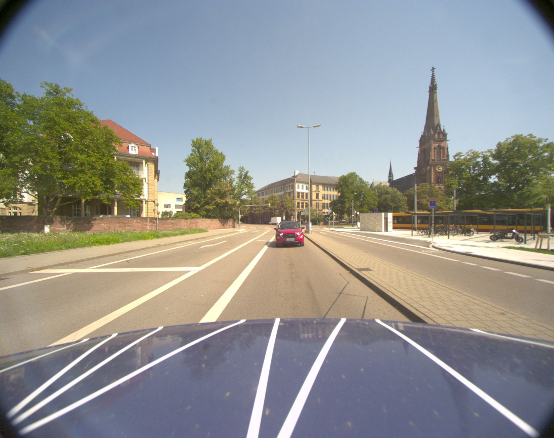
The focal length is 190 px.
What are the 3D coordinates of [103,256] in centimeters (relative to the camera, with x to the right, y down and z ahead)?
(-897, 182, 1002)

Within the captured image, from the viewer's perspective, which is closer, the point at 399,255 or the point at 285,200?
the point at 399,255

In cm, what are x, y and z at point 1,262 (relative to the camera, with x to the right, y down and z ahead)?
(-1162, 176, 818)

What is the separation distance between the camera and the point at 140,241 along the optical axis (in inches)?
633

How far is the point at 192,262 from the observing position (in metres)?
8.71

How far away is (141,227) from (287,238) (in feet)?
95.7

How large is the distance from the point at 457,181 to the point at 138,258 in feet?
220

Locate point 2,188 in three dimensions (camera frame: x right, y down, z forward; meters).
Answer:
(-27.94, -3.35, 19.72)

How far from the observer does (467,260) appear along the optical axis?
8.49m

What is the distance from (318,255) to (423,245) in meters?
9.01

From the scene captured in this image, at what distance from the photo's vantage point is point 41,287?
220 inches

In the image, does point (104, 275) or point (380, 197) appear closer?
point (104, 275)

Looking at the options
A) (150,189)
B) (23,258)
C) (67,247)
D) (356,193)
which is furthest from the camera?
(356,193)

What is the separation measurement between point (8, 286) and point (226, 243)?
413 inches

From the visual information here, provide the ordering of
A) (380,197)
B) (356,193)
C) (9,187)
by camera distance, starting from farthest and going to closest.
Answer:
(356,193)
(380,197)
(9,187)

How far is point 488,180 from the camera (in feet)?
168

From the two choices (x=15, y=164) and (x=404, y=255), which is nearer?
(x=404, y=255)

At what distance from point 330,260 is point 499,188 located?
60763 millimetres

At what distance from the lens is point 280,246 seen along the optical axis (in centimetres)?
1211

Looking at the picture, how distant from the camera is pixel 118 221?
2915 centimetres

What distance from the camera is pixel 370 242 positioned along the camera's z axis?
16093 mm

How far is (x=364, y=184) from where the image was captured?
244ft

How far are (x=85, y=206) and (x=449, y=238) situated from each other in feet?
177
